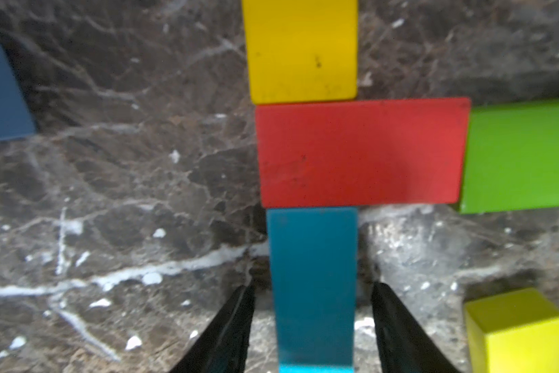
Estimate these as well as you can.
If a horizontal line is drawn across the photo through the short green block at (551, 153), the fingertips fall below it.
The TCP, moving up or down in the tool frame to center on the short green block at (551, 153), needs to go 6.1 centimeters up.
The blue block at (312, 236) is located 3.7 centimeters from the end effector's fingertips.
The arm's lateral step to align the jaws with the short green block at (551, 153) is 6.9 centimeters to the right.
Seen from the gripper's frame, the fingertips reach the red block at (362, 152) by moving 1.5 centimeters to the right, 6.1 centimeters up and 0.3 centimeters back.
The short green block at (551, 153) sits 6.5 centimeters from the camera.
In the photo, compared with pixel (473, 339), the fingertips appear higher.
